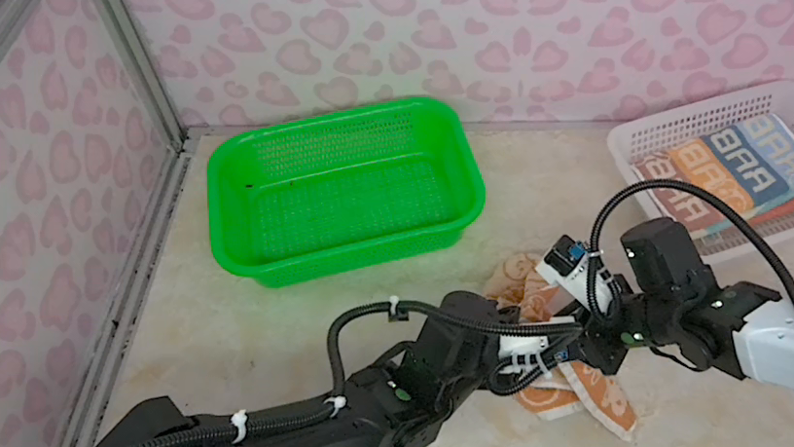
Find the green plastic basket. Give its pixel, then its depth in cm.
(290, 202), 113.6 cm
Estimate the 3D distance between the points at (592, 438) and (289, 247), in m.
0.508
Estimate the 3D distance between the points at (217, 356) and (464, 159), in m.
0.434
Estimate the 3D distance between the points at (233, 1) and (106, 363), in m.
0.544
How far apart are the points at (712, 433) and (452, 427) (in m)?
0.321
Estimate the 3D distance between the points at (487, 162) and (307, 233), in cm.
30.9
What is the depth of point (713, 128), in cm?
113.9
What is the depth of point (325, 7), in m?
1.091
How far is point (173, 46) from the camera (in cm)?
113.7
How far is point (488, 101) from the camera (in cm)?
123.4
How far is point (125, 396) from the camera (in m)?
0.947
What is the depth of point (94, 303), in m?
1.049
